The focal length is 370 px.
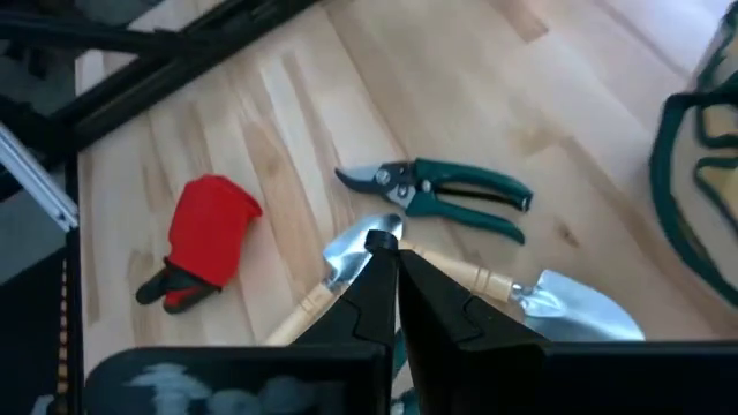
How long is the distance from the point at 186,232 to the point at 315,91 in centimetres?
18.8

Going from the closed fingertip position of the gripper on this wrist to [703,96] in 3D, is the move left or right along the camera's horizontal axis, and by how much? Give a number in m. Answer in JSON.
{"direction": "right", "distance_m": 0.137}

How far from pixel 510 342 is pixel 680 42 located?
353 millimetres

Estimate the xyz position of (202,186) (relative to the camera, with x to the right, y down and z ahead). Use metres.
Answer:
(-0.143, -0.017, 0.325)

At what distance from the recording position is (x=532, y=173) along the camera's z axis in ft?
0.95

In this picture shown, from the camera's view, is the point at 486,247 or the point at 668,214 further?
the point at 486,247

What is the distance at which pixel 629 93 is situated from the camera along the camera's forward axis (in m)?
0.29

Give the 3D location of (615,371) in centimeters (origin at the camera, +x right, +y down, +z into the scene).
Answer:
(2.2, 1.5, 3.3)

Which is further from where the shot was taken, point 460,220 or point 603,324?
point 460,220

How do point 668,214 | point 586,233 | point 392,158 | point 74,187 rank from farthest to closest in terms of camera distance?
point 74,187 → point 392,158 → point 586,233 → point 668,214

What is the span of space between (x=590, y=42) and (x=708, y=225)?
0.702 feet

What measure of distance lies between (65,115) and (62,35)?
153mm

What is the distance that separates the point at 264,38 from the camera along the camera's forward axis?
442 mm

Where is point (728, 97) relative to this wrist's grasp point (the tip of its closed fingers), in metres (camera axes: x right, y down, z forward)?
(0.141, -0.064, 0.047)

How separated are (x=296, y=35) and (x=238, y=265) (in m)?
0.27

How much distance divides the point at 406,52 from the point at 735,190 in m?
0.28

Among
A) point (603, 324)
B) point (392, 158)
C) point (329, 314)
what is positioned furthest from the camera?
point (392, 158)

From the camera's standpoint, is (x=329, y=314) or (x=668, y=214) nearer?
(x=329, y=314)

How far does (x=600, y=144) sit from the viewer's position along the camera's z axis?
0.920 feet

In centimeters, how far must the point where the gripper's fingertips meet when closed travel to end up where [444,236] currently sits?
19.1

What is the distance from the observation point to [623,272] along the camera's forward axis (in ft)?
0.81

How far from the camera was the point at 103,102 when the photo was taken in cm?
48.0

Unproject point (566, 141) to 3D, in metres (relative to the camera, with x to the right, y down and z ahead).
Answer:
(0.155, -0.050, 0.289)

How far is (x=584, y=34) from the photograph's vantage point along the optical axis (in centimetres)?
31.6

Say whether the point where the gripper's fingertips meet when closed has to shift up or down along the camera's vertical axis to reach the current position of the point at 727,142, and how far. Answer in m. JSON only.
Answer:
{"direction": "up", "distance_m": 0.046}

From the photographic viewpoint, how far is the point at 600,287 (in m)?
0.25

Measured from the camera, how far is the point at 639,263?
247 mm
